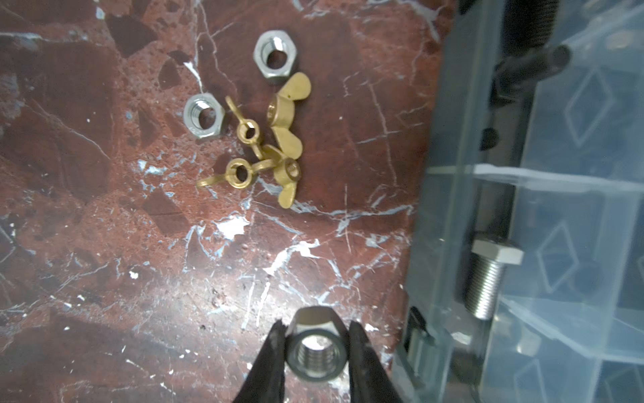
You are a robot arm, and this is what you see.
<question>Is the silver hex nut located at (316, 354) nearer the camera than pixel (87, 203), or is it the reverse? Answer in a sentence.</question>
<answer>The silver hex nut located at (316, 354) is nearer the lens.</answer>
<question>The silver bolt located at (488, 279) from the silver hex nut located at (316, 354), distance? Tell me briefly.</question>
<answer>Roughly 122 mm.</answer>
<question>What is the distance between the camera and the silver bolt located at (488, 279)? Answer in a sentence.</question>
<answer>It's roughly 144 mm from the lens.</answer>
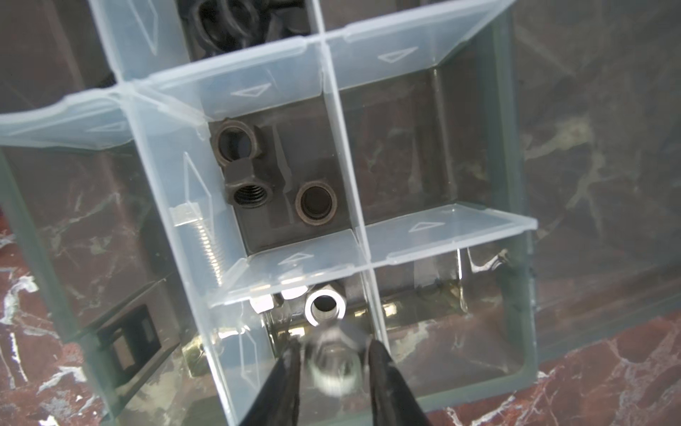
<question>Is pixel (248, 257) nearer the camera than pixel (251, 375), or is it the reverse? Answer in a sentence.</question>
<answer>Pixel (251, 375) is nearer the lens.</answer>
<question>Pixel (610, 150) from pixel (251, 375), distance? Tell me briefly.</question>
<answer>Roughly 233 mm.</answer>
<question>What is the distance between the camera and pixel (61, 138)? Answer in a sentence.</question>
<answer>It's roughly 98 mm from the lens.</answer>
